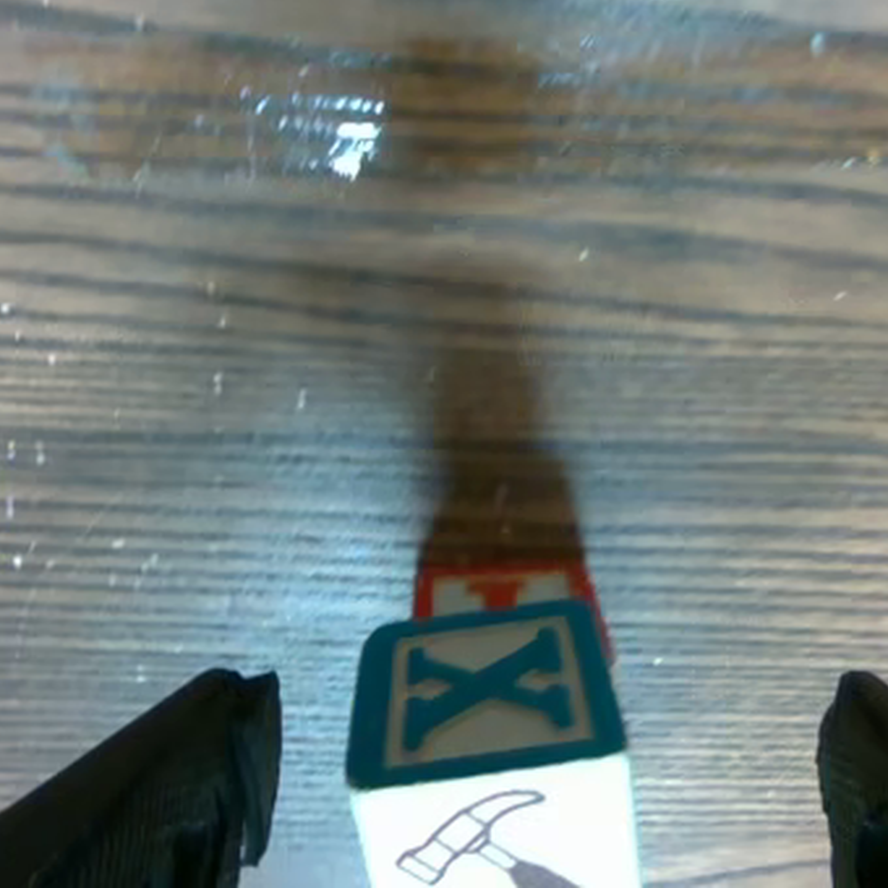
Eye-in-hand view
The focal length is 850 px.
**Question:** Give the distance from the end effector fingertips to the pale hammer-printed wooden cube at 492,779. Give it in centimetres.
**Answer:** 0.8

